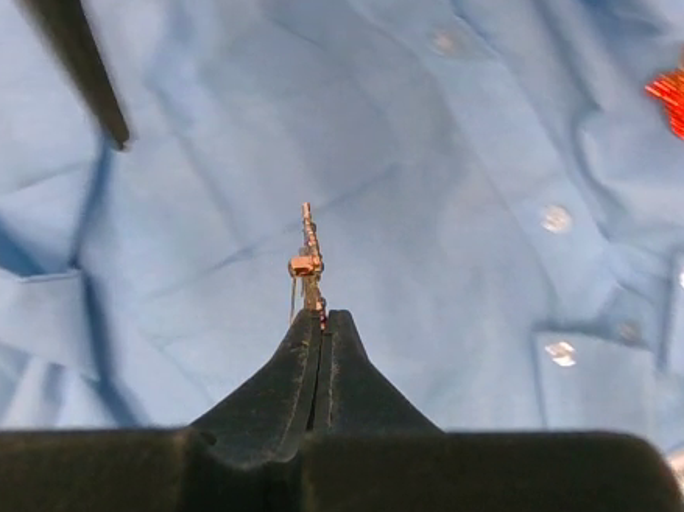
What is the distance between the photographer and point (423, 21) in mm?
229

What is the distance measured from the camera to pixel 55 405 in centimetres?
31.2

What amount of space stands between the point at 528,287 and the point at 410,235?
0.057 meters

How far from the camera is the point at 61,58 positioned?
0.409ft

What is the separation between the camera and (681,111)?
0.809ft

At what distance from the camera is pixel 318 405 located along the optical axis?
0.089 m

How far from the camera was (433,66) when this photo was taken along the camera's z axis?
24.4cm

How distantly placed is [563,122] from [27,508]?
24.2 centimetres

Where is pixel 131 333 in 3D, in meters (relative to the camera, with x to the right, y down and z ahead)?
(-0.110, 0.041, 0.322)

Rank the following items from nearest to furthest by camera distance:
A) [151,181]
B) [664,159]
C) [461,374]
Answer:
[664,159] < [461,374] < [151,181]

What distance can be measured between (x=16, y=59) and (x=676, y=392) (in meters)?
0.357

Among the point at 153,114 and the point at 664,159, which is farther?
the point at 153,114

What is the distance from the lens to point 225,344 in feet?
1.016

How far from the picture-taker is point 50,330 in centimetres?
29.3

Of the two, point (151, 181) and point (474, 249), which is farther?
point (151, 181)

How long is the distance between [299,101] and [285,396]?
8.16 inches

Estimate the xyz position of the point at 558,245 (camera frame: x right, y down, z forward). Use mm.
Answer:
(94, -5, 264)

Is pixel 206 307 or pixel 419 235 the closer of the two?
pixel 419 235

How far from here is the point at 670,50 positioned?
0.784 ft

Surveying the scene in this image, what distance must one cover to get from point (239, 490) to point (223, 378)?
0.915ft

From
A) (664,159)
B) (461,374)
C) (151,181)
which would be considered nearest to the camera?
(664,159)

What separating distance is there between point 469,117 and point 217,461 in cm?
22.6

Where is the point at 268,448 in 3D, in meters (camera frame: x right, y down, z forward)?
(-0.008, 0.022, 0.070)
